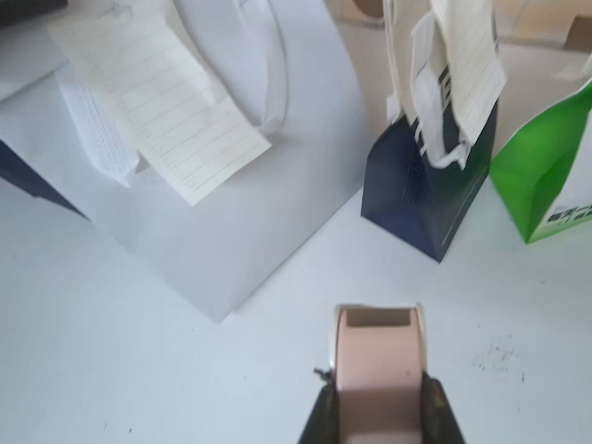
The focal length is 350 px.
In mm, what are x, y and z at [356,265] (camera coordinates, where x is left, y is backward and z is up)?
(-67, -373, -43)

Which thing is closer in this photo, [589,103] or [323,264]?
[589,103]

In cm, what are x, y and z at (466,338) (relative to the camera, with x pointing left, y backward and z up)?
(-16.6, -31.9, -10.6)

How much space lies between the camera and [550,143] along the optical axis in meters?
0.268

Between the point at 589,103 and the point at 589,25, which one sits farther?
the point at 589,25

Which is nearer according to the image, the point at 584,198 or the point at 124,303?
the point at 584,198

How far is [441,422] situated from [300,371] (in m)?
0.284

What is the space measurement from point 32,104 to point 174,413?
25.6cm

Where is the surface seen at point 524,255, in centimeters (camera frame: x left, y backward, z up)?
(-24.4, -33.5, -3.4)

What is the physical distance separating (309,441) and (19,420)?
1.343 feet

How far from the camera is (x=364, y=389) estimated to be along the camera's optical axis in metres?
0.087

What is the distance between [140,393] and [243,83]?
0.917 feet

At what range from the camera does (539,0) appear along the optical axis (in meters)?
0.416

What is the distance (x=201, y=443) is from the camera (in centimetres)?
34.0

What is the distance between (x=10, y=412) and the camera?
1.283ft

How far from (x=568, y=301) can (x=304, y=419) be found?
276mm

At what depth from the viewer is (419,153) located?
9.90 inches

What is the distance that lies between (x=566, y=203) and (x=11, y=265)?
57.3 cm

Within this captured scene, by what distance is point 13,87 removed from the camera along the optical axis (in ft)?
0.769

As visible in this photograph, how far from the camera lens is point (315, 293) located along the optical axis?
371mm

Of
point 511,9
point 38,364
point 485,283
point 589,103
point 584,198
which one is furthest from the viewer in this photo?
point 511,9

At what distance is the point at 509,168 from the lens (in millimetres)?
331

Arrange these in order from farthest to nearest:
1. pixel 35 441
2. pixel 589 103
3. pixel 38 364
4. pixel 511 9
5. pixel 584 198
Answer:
pixel 511 9 → pixel 38 364 → pixel 35 441 → pixel 584 198 → pixel 589 103
